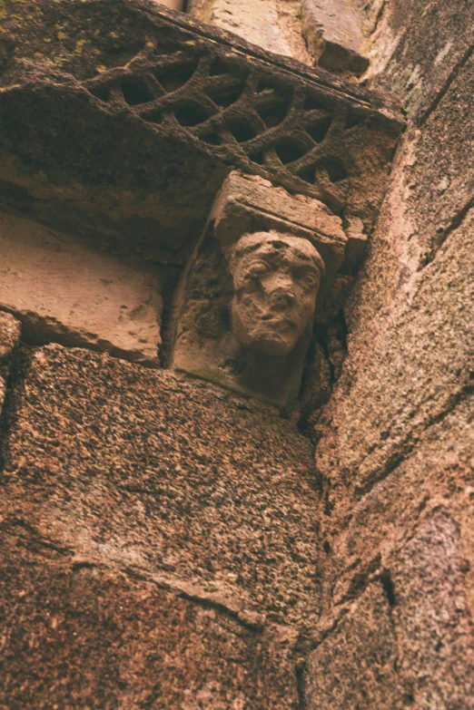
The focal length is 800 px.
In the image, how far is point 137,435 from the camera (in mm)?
2564

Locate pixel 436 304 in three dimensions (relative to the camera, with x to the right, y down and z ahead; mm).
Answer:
(621, -159, 2484)

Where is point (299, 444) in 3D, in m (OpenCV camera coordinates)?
(0.22, 0.32, 2.86)

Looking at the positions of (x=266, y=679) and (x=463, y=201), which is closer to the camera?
(x=266, y=679)

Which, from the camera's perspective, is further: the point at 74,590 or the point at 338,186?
the point at 338,186

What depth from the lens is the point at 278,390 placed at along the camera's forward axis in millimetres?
2965

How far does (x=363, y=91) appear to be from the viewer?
11.4 ft

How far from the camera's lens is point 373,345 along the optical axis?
2793mm

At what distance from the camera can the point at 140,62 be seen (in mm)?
3086

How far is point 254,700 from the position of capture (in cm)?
213

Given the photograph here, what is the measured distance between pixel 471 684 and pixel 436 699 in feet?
0.42

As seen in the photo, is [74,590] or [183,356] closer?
[74,590]

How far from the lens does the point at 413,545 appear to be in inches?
80.4

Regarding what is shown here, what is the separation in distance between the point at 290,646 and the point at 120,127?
6.27 ft

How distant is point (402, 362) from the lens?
2.52m

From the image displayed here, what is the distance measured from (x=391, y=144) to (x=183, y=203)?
0.96m

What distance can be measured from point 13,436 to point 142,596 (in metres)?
0.61

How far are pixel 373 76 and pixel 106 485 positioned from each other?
2.65 metres

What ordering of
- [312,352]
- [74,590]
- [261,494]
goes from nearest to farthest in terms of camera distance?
[74,590] → [261,494] → [312,352]

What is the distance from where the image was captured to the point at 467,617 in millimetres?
1761

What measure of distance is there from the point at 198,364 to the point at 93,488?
0.69 meters

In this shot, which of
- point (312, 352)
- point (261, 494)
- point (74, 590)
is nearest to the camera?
point (74, 590)

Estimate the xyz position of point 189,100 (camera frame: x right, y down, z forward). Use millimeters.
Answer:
(-185, -990, 3092)
